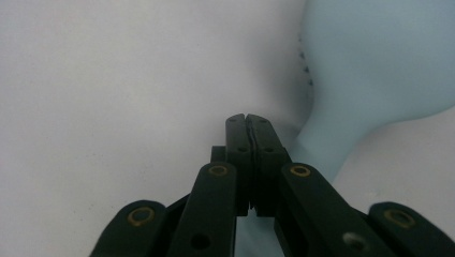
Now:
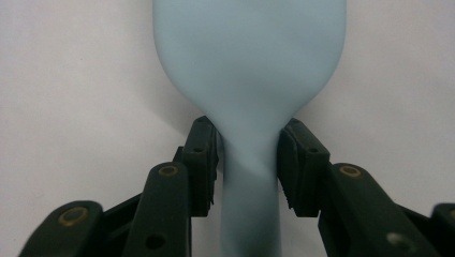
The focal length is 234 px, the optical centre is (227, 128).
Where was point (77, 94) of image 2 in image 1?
[191, 77]
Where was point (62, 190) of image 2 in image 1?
[170, 163]
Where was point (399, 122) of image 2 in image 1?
out of view
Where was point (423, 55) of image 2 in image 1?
out of view
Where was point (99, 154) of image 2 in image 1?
[206, 135]
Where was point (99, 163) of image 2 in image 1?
[205, 143]
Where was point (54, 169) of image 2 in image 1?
[164, 144]
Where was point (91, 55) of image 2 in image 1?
[207, 41]
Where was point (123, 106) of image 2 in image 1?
[233, 92]
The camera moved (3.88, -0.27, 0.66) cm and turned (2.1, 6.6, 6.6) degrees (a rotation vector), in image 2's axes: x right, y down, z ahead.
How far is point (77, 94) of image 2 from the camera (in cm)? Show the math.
In image 1: (191, 77)
Lens distortion: small
With the camera's turn undone = (191, 77) rotated by (-2.1, -6.6, -6.6) degrees = (158, 91)
Disparity in x = 158 - 77 = 81 px
Pixels from centre = 158 - 227 = -69 px
Depth = (focal length × move right - pixels from centre × move ahead) / disparity = (234 × 3.88 - (-69) × 0.66) / 81 = (907.92 - (-45.54)) / 81 = 953.46 / 81 = 11.8 cm
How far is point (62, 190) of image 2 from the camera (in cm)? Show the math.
In image 1: (170, 163)
Lens distortion: small
With the camera's turn undone = (170, 163) rotated by (-2.1, -6.6, -6.6) degrees = (145, 181)
Disparity in x = 145 - 62 = 83 px
Pixels from centre = 145 - 227 = -82 px
Depth = (focal length × move right - pixels from centre × move ahead) / disparity = (234 × 3.88 - (-82) × 0.66) / 83 = (907.92 - (-54.12)) / 83 = 962.04 / 83 = 11.6 cm
